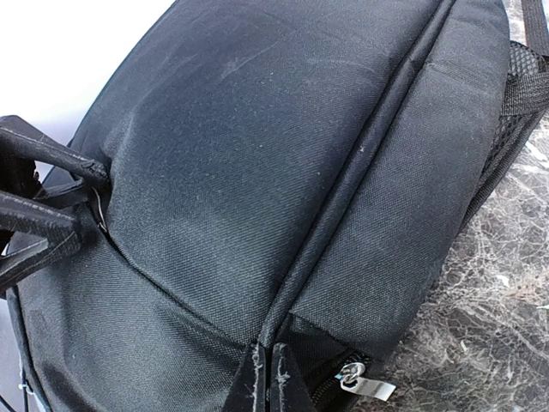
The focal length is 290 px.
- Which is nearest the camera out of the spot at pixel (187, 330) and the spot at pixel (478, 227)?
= spot at pixel (187, 330)
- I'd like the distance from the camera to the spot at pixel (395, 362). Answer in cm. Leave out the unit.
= 12.7
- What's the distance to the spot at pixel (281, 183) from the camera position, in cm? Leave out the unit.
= 9.3
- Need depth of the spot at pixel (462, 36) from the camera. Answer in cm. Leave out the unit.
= 11.0
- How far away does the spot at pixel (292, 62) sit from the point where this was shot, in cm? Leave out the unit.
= 11.0
